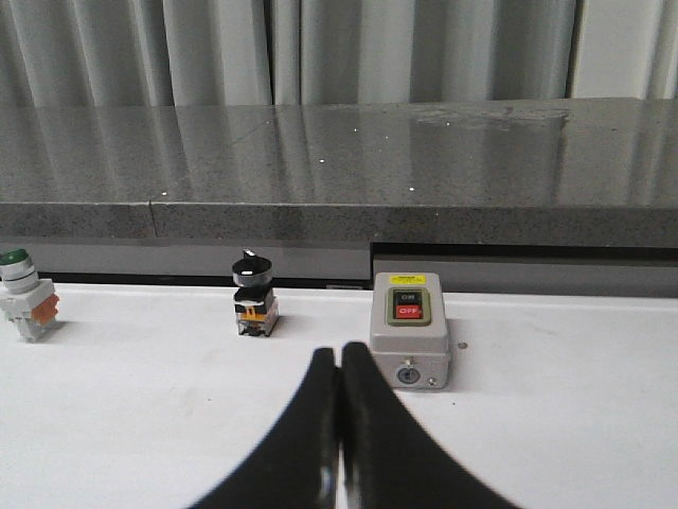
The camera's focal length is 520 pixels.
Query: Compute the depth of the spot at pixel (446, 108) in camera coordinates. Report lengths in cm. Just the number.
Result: 97.5
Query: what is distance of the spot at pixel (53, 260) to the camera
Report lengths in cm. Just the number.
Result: 58.5
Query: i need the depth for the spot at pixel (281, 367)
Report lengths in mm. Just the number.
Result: 430
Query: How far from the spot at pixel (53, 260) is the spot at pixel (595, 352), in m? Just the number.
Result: 0.553
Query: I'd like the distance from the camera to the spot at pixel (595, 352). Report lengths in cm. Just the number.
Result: 43.1
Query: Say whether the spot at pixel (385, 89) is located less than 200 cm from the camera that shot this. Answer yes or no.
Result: yes
